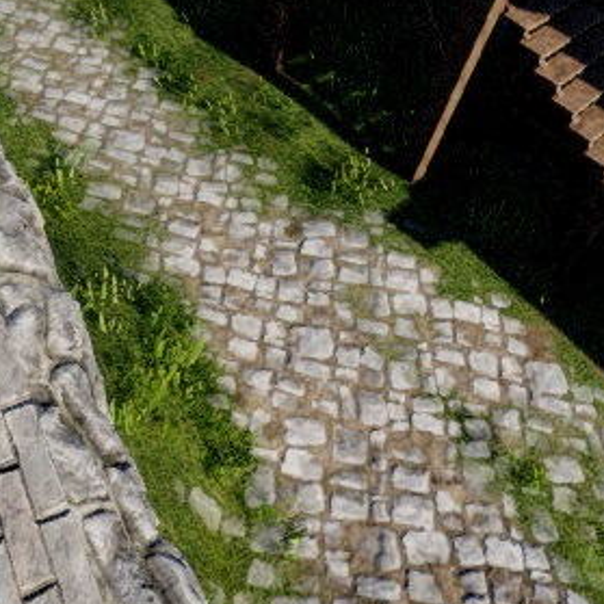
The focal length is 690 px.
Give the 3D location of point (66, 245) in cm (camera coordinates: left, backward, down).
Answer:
(261, -769, -68)

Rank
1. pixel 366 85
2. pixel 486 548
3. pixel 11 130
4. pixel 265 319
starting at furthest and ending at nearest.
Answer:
1. pixel 366 85
2. pixel 11 130
3. pixel 265 319
4. pixel 486 548

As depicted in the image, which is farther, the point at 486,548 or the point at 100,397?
the point at 486,548

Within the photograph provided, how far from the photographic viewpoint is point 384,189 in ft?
31.4

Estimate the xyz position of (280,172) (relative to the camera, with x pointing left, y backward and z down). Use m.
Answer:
(0.30, -9.59, -1.89)

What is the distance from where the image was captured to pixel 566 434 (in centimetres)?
794

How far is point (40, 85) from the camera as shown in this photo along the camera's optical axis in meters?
9.72

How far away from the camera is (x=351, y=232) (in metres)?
8.98

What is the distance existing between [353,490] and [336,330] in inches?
72.2

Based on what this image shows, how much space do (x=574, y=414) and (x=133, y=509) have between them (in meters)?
5.96

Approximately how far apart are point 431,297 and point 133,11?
22.9 ft

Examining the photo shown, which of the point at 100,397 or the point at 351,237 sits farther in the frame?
the point at 351,237

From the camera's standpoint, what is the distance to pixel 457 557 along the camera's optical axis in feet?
22.4

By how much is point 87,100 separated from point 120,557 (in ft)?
26.1

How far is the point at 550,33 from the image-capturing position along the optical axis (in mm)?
7983

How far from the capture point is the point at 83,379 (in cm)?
406

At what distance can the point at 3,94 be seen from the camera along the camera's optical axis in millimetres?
9188

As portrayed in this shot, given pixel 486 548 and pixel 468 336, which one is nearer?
pixel 486 548

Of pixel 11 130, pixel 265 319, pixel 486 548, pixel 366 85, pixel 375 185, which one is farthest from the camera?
pixel 366 85

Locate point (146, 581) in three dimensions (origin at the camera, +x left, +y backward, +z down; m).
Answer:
(0.68, -3.32, 1.18)

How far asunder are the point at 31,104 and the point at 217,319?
430 centimetres

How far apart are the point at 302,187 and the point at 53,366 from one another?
6.09 meters

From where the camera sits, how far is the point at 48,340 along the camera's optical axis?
12.9 ft
